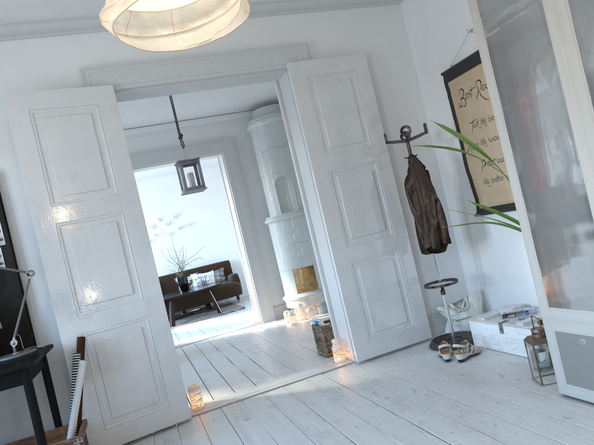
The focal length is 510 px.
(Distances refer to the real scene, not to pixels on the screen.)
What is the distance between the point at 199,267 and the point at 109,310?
7.09 m

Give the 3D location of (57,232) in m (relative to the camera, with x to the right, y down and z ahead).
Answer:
(-1.51, 0.00, 3.24)

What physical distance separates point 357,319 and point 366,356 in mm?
291

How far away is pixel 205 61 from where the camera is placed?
3.73 meters

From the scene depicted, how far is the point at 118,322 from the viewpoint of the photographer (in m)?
3.35

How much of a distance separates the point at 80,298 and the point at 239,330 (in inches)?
141

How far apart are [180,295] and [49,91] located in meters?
5.61

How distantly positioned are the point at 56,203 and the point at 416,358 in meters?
2.66

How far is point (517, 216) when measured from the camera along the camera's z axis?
141 inches

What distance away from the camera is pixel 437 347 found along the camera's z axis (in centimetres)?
378

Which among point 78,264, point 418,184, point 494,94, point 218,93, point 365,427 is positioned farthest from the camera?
point 218,93

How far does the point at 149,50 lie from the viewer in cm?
122

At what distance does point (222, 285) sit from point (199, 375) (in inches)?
197

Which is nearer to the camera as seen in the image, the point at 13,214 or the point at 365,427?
the point at 365,427

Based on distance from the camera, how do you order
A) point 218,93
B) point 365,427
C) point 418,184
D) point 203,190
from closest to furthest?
point 365,427 → point 418,184 → point 203,190 → point 218,93

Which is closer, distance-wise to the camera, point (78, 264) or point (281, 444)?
point (281, 444)

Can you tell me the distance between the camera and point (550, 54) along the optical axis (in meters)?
4.78

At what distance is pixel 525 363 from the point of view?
122 inches

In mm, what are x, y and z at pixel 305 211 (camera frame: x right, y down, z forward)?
(69, -166, 4234)

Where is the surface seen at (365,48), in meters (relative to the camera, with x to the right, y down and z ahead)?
(0.55, -1.49, 4.18)

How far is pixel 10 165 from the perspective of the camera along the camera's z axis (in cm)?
333

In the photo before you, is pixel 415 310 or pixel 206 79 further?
pixel 415 310

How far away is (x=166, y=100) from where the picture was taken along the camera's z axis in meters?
5.63
